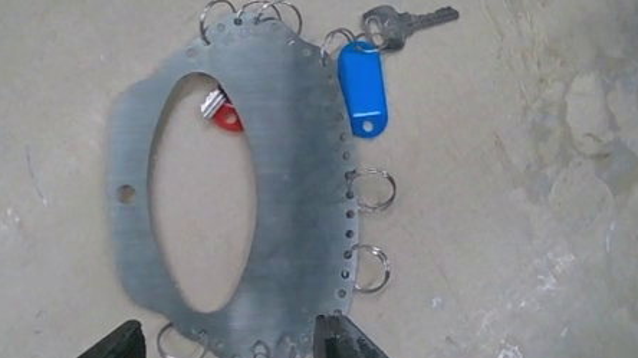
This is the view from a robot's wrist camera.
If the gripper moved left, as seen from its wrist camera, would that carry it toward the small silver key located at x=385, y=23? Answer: No
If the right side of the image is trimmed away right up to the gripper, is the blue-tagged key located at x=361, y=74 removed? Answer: Yes
